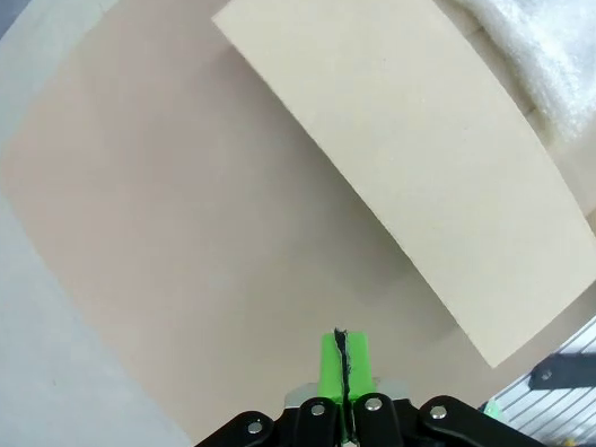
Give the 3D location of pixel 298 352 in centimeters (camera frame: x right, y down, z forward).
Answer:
(0.0, 13.3, 40.9)

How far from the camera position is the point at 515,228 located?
26.3 cm

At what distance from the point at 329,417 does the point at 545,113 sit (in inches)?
14.21

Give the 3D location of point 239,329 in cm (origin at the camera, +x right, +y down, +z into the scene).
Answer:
(-6.1, 10.9, 41.2)

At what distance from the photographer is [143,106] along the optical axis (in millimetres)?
387

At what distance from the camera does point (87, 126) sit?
0.398 meters

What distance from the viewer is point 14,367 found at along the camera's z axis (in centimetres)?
87.1

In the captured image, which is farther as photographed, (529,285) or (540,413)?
(540,413)

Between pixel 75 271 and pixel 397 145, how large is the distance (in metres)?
0.382

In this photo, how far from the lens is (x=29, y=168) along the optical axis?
1.362 feet

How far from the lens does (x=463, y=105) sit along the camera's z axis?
25.5cm

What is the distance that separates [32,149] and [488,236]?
0.483m

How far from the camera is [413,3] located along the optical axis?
249mm

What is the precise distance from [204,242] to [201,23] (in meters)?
0.220

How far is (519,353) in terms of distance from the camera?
381mm

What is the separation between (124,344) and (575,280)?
46.2 centimetres

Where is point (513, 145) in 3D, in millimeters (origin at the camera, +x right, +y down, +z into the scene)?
(149, -56, 256)

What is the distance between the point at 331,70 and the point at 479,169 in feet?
0.396

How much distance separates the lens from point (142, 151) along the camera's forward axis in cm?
39.5

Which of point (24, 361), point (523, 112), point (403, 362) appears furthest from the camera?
point (24, 361)

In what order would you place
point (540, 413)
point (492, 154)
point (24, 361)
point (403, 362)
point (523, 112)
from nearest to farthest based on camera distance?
1. point (492, 154)
2. point (523, 112)
3. point (403, 362)
4. point (540, 413)
5. point (24, 361)

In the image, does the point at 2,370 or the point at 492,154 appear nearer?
the point at 492,154

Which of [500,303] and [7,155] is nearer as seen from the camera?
[500,303]
